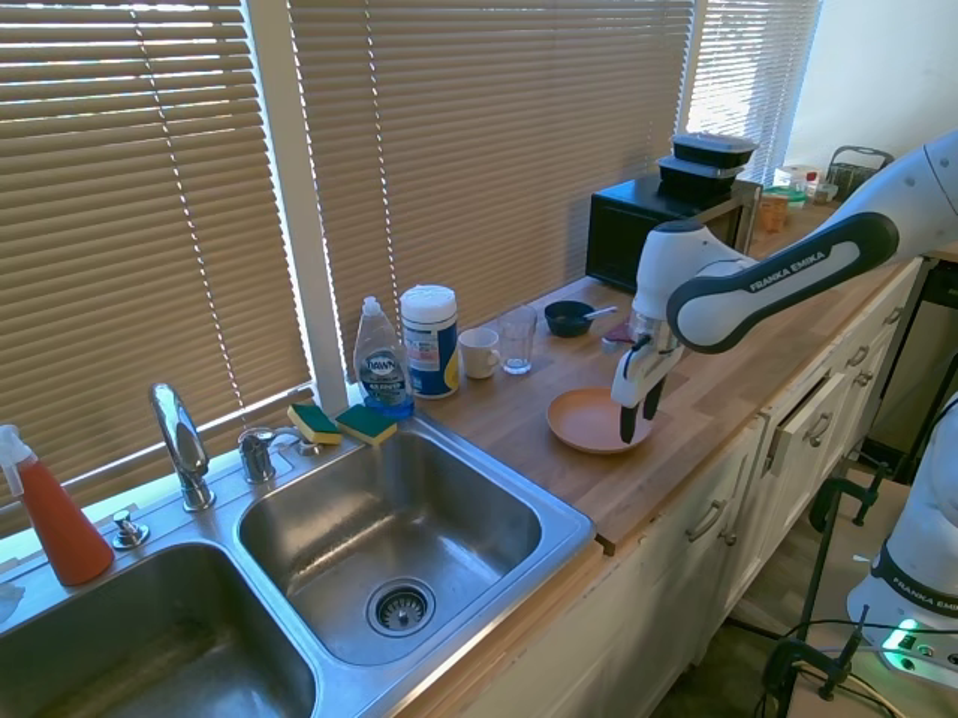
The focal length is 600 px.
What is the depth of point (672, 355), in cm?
96.7
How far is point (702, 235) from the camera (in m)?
0.809
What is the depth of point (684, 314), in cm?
74.8
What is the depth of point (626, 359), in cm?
85.2
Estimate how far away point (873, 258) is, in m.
0.639
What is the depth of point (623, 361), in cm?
87.0
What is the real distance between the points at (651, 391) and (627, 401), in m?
0.152
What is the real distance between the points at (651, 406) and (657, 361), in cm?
12.9
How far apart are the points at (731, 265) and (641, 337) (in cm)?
16.1
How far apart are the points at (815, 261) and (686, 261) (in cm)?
18.0
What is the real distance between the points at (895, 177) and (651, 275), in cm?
29.6
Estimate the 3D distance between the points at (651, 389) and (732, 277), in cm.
33.0
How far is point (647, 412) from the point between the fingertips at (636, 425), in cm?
4.1
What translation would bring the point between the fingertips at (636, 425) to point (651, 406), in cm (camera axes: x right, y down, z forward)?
2.9, -3.2, 1.5
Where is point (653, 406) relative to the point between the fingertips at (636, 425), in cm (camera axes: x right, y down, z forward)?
3.1, -3.2, 1.3
